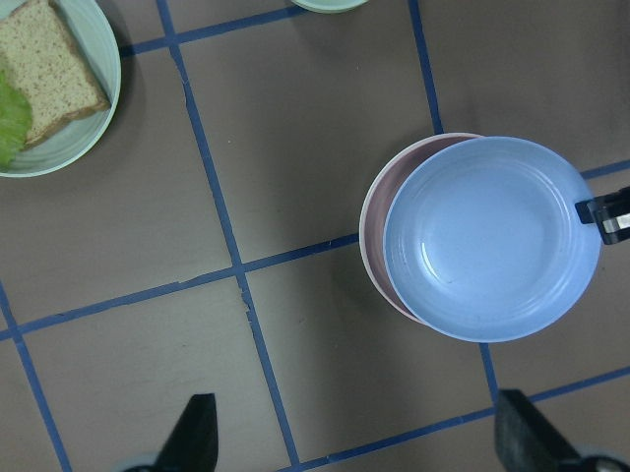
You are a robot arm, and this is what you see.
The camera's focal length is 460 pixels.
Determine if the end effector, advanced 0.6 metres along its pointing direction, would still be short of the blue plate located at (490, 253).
no

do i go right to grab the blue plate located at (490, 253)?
yes

